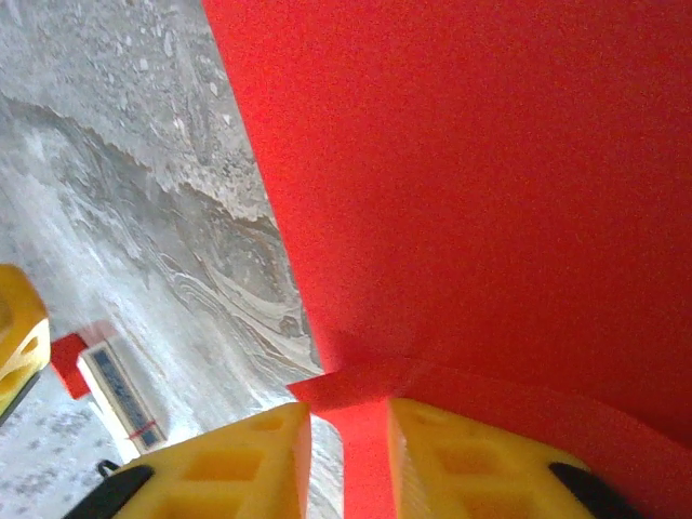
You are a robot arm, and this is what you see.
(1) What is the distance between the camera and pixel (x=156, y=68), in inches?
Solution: 4.1 inches
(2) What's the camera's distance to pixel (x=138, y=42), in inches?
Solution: 4.2 inches
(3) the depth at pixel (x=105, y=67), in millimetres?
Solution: 125 millimetres
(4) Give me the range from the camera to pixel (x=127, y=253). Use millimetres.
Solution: 185 millimetres
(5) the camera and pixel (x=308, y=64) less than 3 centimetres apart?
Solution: Nope
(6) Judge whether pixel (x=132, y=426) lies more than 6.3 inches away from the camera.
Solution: Yep
